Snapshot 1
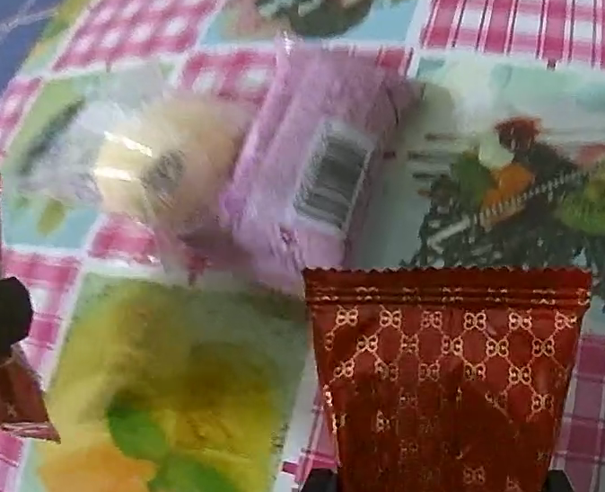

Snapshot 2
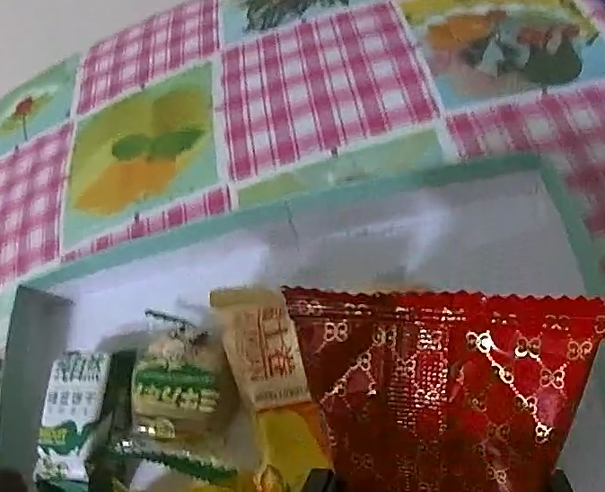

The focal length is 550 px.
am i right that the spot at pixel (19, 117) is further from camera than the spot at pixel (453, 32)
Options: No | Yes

Yes

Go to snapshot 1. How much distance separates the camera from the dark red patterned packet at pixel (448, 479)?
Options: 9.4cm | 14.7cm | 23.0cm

9.4cm

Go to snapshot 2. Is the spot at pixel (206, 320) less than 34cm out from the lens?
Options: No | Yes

Yes

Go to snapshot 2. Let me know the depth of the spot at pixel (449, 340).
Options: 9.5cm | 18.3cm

9.5cm

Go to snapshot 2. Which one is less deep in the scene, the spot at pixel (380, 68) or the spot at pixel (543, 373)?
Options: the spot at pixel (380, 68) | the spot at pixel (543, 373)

the spot at pixel (543, 373)

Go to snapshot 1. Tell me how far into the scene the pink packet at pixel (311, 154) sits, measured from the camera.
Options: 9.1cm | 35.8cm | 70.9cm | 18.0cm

18.0cm

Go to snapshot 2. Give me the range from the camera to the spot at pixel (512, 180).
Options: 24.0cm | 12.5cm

24.0cm

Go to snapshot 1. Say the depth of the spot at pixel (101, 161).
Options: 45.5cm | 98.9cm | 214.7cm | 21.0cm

21.0cm

